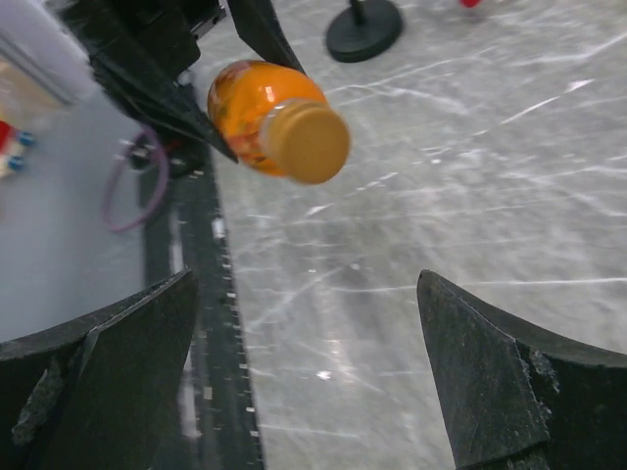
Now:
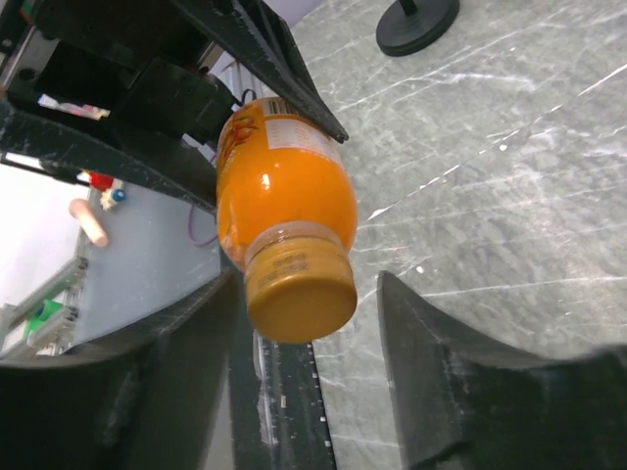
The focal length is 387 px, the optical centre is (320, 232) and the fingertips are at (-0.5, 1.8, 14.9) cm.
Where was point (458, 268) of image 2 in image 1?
[390, 267]
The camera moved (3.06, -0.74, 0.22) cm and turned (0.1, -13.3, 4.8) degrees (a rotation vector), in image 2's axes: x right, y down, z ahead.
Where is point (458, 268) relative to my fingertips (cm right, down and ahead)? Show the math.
In image 1: (390, 267)
Lens distortion: small
With the camera's turn undone = (390, 267) rotated by (-0.1, 13.3, -4.8) degrees = (492, 260)
Parallax in x = 492 - 458 = 34 px
Pixels from centre = 492 - 320 = 172 px
Depth = (focal length · move right - pixels from centre · move ahead) / parallax = (387 · 3.06 - 172 · 0.22) / 34 = (1184.22 - 37.84) / 34 = 1146.38 / 34 = 33.7 cm
Right of the camera = (x - centre x) · depth / focal length = (458 - 320) · 33.7 / 387 = 12.0 cm
Down from the camera = (y - centre y) · depth / focal length = (268 - 232) · 33.7 / 387 = 3.1 cm
From the fingertips = (right, down, depth) - fingertips = (12.0, 3.1, 33.7) - (-0.5, 1.8, 14.9) = (12.5, 1.3, 18.8) cm
Is that point where the fingertips would close? no
